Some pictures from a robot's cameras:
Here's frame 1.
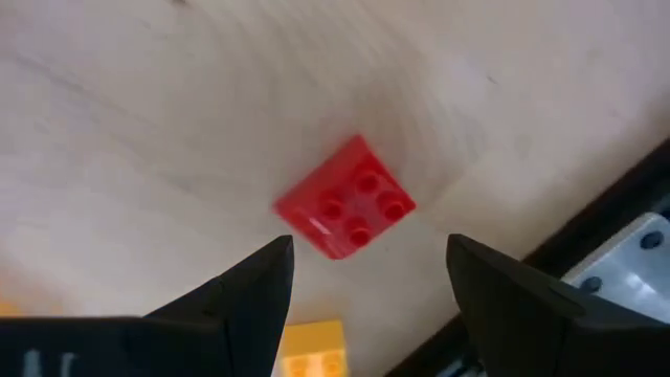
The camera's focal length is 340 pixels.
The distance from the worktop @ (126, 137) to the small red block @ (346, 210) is 8.7 cm.
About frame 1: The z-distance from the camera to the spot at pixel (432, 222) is 16.1 cm.
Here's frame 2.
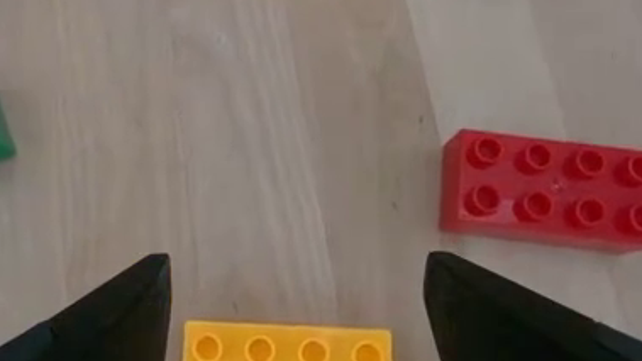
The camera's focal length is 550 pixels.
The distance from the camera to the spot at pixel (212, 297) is 18.5 cm.
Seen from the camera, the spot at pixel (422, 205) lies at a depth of 20.1 cm.
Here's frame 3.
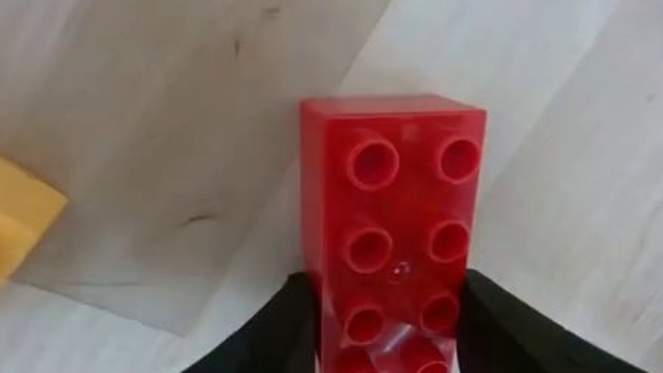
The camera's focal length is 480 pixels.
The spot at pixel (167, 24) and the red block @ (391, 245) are 5.7 cm apart.
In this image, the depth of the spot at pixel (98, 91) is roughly 8.6 cm.
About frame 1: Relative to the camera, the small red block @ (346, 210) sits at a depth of 13.5 cm.
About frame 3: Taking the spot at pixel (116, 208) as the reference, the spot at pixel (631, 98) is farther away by 2.7 cm.
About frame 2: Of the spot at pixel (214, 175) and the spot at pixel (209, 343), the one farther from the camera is the spot at pixel (214, 175).
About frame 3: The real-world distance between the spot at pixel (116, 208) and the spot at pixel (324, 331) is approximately 4.8 cm.
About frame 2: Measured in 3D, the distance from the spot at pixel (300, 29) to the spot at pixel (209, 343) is 12.2 cm.
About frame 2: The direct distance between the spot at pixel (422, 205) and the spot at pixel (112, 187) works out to 11.1 cm.
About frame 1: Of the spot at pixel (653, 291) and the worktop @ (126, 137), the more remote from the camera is the spot at pixel (653, 291).
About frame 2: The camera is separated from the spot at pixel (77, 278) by 18.2 cm.
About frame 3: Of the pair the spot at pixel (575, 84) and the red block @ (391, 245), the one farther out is the spot at pixel (575, 84).
